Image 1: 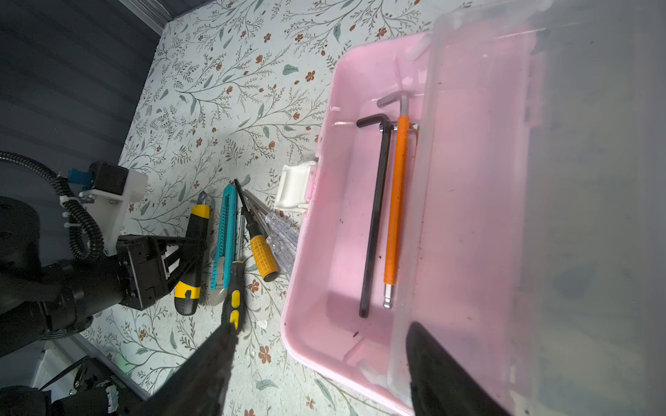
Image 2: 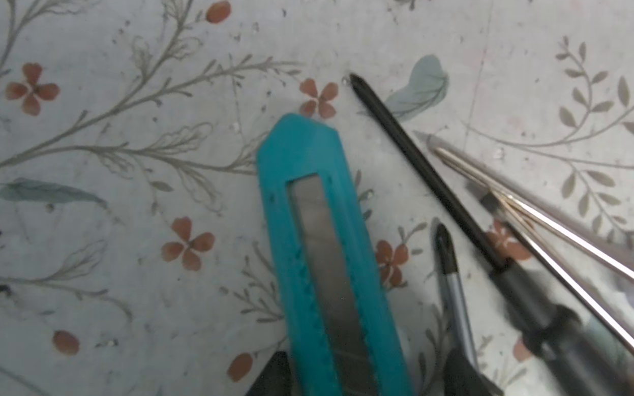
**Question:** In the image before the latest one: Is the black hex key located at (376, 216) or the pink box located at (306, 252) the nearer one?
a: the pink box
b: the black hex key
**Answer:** a: the pink box

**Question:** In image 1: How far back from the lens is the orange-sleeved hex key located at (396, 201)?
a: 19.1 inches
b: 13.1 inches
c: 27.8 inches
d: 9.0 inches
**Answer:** d: 9.0 inches

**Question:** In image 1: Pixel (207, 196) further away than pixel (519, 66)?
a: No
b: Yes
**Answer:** b: Yes

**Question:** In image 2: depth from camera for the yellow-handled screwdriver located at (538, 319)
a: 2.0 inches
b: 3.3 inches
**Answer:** b: 3.3 inches

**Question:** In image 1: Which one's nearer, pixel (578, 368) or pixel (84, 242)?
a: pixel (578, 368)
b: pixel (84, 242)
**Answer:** a: pixel (578, 368)

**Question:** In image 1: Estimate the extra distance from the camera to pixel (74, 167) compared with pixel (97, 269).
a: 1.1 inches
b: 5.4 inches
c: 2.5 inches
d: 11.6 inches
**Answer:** d: 11.6 inches

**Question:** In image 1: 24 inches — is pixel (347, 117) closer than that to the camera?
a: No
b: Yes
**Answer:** b: Yes

